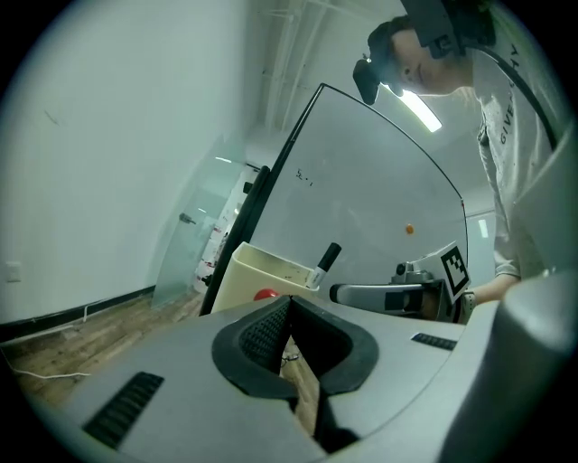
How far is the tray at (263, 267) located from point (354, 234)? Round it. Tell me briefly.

The estimated distance from point (354, 234) to the tray at (263, 267) is 23 centimeters.

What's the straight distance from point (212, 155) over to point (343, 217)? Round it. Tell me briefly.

The real-world distance between point (212, 155) and point (343, 217) is approximately 205 centimeters.

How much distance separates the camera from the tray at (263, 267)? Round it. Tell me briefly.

The camera is separated from the tray at (263, 267) by 21 centimeters.

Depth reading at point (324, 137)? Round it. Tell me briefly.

From the viewpoint of this photo, point (324, 137) is 36 centimeters away.

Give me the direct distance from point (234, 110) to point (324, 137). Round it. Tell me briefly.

The segment joining point (234, 110) and point (324, 137) has a length of 221 centimeters.

